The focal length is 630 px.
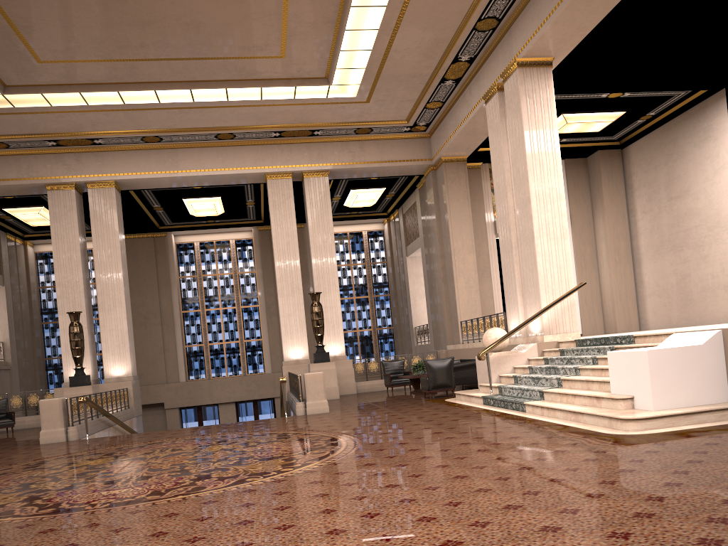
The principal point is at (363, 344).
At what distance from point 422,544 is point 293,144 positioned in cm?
1571

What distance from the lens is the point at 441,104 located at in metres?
16.0

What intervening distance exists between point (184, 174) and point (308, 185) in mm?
3367

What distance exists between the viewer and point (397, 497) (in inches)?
180

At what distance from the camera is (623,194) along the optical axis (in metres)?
18.4

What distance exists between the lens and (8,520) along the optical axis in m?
5.11

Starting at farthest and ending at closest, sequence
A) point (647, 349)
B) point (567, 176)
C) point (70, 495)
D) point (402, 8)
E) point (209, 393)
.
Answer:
1. point (209, 393)
2. point (567, 176)
3. point (402, 8)
4. point (647, 349)
5. point (70, 495)

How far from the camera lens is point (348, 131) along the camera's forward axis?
17302mm

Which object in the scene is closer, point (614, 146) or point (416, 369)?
point (416, 369)

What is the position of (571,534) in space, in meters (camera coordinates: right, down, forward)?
(1.11, 1.01, 3.34)

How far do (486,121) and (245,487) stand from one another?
12293mm

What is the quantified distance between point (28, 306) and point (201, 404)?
710 centimetres

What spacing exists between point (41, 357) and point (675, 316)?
21254 mm

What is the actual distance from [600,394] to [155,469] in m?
5.31

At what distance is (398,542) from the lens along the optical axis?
3.50 meters

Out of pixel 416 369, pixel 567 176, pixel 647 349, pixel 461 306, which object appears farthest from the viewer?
pixel 567 176

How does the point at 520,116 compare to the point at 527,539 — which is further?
the point at 520,116

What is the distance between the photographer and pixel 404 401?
43.3 feet

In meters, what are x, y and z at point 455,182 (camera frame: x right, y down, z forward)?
(2.57, -4.57, 17.60)

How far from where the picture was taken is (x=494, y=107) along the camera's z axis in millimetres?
13116

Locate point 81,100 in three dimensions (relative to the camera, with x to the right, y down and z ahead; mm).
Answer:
(-6309, -5454, 13983)

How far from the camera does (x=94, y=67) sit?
42.1 ft

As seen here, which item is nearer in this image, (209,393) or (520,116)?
(520,116)
